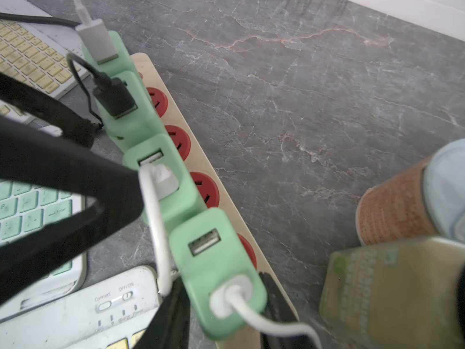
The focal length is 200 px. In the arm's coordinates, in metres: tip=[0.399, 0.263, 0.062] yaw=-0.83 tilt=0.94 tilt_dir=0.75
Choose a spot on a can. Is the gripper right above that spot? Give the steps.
Can: at (449, 197)
Going straight down, the gripper lands at: (224, 284)
Offset right in the image ≈ 0.109 m
Offset up in the image ≈ 0.036 m
Image right, in the arm's axes = (cos(yaw), sin(yaw)) = (cos(-0.83), sin(-0.83)) = (0.675, -0.738)
Image up, in the arm's axes = (-sin(yaw), cos(yaw)) = (0.738, 0.675)
Move = offset right * image right + offset up * image up = 0.109 * (0.675, -0.738) + 0.036 * (0.738, 0.675) = (0.100, -0.056) m
Target = tip + move = (0.399, 0.263) + (0.100, -0.056) = (0.499, 0.207) m
Distance to move = sqrt(0.100^2 + (-0.056)^2) = 0.115 m
Lined up (within 0.02 m)? 0.115 >= 0.02, so no
